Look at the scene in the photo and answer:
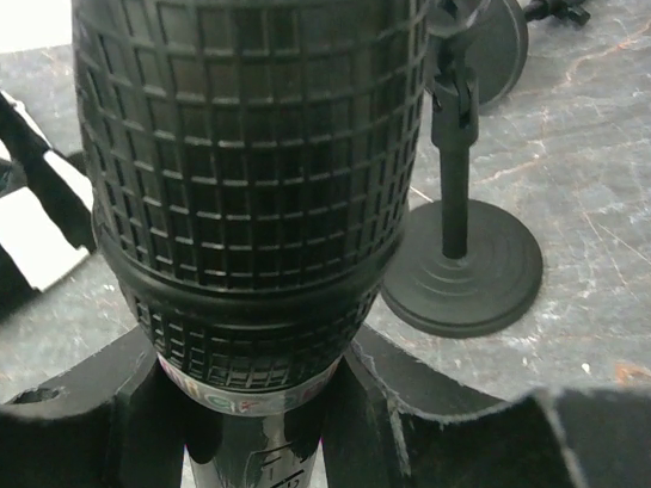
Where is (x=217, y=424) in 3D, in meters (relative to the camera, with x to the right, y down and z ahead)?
(-0.021, 0.034, 0.096)

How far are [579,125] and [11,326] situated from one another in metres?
0.52

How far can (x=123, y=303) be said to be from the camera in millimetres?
426

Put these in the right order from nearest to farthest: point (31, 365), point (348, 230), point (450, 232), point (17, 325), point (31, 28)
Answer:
point (348, 230)
point (450, 232)
point (31, 365)
point (17, 325)
point (31, 28)

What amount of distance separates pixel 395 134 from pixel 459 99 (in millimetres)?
210

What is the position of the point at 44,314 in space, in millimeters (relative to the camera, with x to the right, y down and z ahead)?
(-251, 63, 434)

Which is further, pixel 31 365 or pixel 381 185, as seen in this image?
pixel 31 365

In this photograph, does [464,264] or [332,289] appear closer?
[332,289]

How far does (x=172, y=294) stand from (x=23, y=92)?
2.535 ft

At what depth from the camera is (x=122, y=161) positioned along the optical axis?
58mm

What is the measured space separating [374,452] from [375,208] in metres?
0.03

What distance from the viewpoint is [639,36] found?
49.6 centimetres

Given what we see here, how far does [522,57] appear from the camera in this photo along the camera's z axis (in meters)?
0.42

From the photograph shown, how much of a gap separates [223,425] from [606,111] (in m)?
0.45

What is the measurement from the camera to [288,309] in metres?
0.07

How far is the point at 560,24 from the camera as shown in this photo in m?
0.53

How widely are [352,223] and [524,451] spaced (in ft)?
0.11

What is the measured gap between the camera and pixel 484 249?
37.1cm

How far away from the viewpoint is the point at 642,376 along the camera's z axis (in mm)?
324

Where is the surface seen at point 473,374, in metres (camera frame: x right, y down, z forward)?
(0.092, 0.082, 0.341)

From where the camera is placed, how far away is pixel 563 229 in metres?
0.39

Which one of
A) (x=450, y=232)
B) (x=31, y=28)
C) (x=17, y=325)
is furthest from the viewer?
(x=31, y=28)

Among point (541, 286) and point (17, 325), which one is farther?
point (17, 325)
